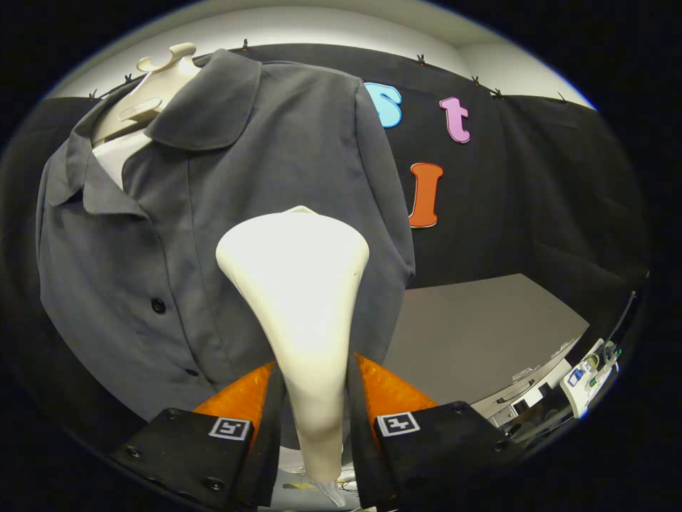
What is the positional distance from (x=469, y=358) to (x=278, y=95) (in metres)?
0.44

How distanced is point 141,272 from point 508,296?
0.68 meters

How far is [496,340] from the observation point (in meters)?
0.32

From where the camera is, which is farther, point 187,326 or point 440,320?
point 440,320

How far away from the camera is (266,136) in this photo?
15.0 cm

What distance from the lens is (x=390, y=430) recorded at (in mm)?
54

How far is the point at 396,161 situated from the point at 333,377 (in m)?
0.93

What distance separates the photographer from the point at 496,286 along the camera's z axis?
1.667 ft

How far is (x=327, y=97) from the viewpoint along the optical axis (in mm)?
157

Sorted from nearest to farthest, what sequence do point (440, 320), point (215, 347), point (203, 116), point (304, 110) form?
point (203, 116) → point (304, 110) → point (215, 347) → point (440, 320)

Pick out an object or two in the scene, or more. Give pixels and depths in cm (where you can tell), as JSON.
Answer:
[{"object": "grey tabletop", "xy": [479, 334], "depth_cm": 34.0}, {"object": "cream garment steamer", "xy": [300, 299]}, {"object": "pale mannequin torso", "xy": [152, 92]}, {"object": "dark grey button-up shirt", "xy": [187, 235], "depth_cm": 15.3}]

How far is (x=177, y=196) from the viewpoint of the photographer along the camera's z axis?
143 mm

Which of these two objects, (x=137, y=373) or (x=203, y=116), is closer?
(x=203, y=116)

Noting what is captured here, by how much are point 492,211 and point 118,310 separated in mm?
1415

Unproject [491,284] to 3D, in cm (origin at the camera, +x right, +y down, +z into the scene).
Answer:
(40.3, 8.0, 51.8)

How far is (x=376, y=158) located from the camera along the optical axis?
7.12 inches

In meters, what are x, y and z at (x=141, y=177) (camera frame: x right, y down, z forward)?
(-0.158, -0.078, 0.127)

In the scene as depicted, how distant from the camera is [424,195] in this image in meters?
0.95
